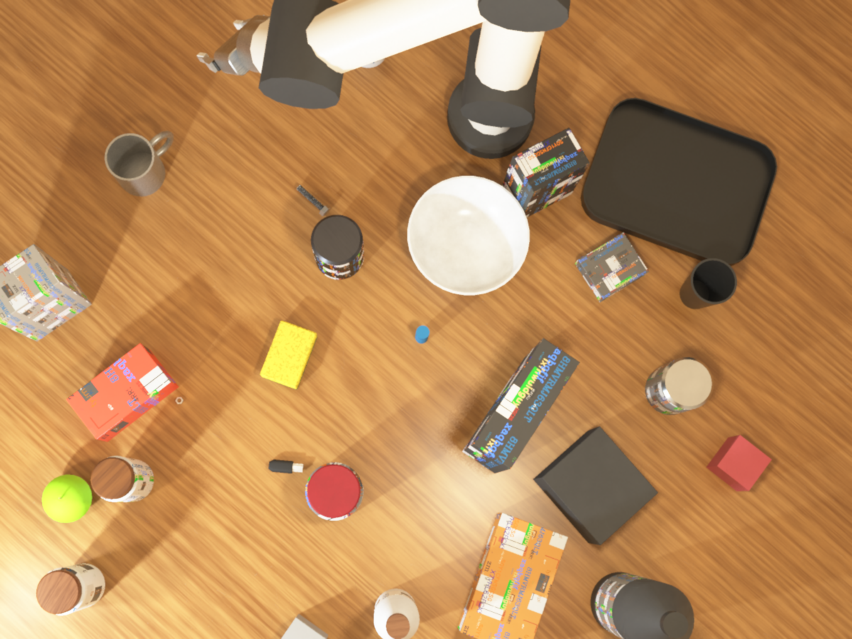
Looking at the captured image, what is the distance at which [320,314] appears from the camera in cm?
168.3

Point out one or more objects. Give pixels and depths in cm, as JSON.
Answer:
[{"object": "plug", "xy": [285, 466], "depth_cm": 163.1}, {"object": "bottle", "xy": [396, 615], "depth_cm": 139.1}]

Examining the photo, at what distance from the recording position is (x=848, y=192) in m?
1.747

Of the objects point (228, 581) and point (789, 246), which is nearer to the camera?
point (228, 581)

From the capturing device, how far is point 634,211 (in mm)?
1726

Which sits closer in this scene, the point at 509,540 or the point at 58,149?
the point at 509,540

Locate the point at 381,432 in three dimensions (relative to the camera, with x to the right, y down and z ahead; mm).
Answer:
(-66, 167, 1658)

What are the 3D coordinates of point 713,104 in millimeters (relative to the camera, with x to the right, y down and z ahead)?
(451, -338, 1763)

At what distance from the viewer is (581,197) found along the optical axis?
1.718m

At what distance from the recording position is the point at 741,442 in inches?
63.74

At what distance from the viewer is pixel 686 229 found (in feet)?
5.657

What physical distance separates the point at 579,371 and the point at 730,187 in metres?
0.375

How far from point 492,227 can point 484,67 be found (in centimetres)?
29.9

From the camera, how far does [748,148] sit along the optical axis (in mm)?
1750

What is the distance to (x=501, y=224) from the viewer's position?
1702mm

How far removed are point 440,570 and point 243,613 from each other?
0.289 meters

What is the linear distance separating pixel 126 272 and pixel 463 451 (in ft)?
1.872
